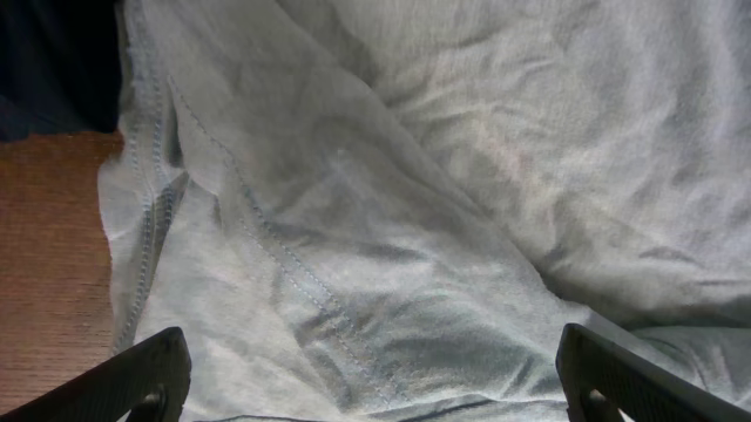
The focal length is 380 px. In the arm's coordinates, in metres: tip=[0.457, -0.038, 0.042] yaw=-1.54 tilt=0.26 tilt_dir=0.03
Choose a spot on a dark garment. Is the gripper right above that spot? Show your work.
Dark garment: pixel (61, 77)
Going straight down, the gripper lands at: (373, 289)
Error right in the image: about -0.085 m
Error up in the image: about 0.067 m
Image right, in the arm's axes = (cos(yaw), sin(yaw)) = (cos(-1.54), sin(-1.54)) = (0.031, -1.000)
Image up, in the arm's axes = (-sin(yaw), cos(yaw)) = (1.000, 0.031)
Move = error right * image right + error up * image up = -0.085 * (0.031, -1.000) + 0.067 * (1.000, 0.031) = (0.064, 0.087) m
Target = tip + move = (0.457, -0.038) + (0.064, 0.087) = (0.521, 0.049) m
Length of the move = sqrt(0.064^2 + 0.087^2) = 0.108 m
Lined up (within 0.02 m)? 0.108 >= 0.02, so no
